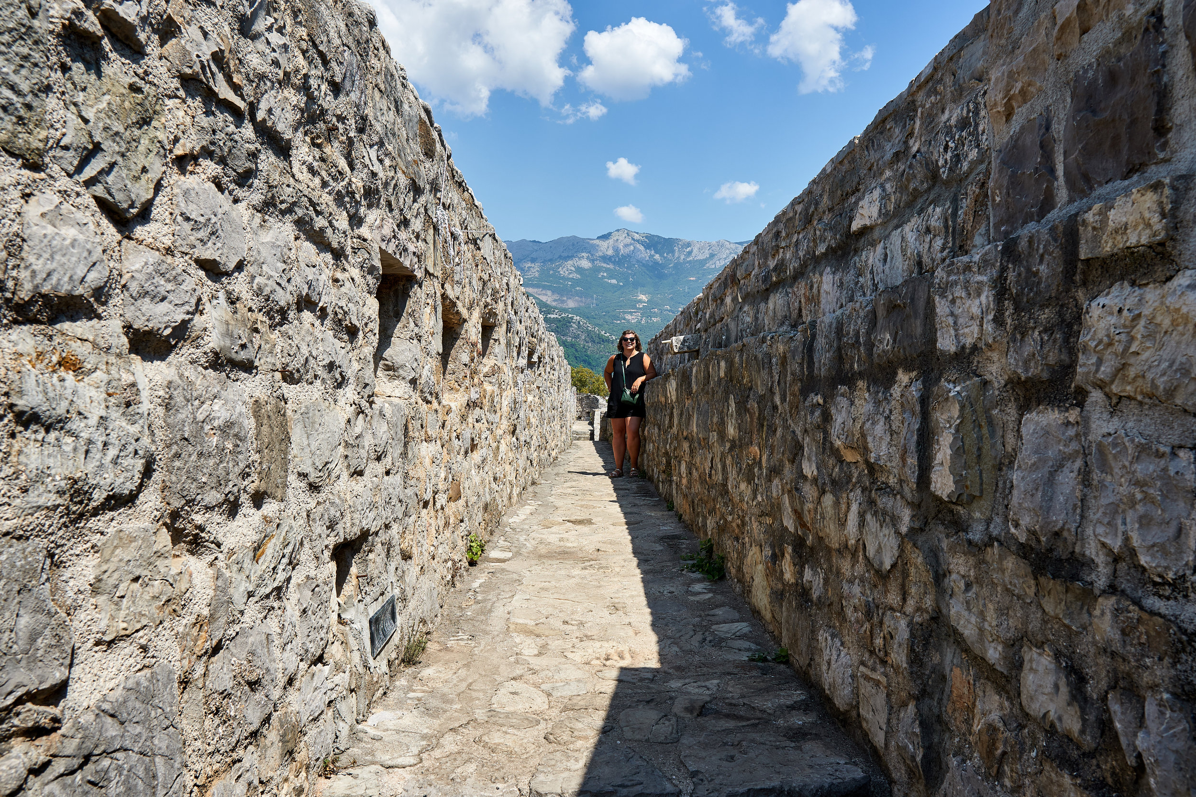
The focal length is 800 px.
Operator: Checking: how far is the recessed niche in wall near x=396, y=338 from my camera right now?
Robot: About 345.6 cm
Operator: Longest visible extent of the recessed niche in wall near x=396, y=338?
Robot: About 52.8 cm
